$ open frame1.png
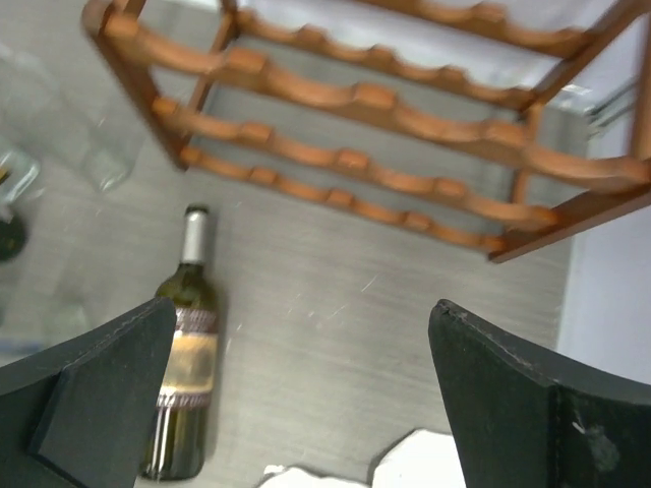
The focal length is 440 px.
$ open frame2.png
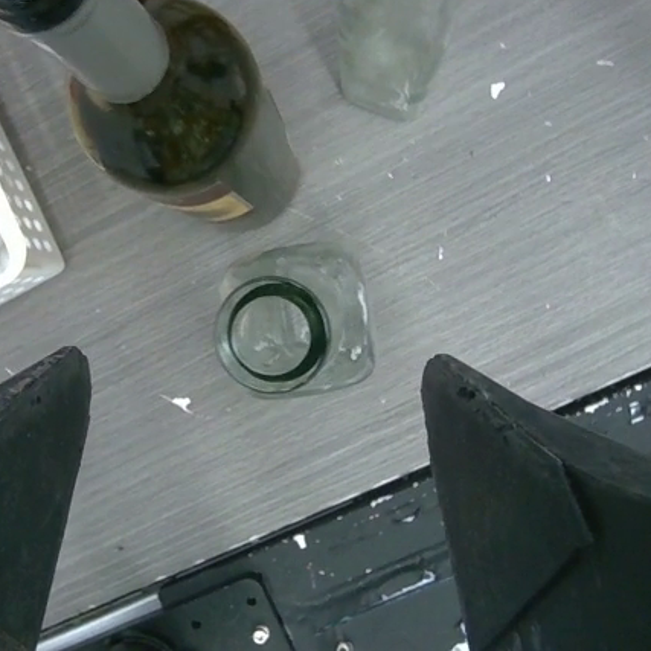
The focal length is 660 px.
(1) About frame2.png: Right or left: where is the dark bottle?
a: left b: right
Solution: a
